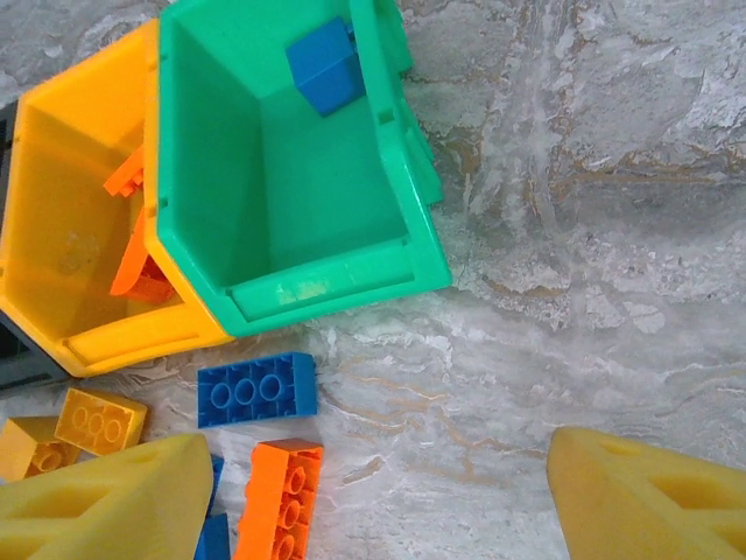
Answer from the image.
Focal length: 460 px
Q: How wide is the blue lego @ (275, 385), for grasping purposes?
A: 31 mm
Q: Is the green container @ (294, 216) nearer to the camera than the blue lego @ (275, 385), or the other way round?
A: the blue lego
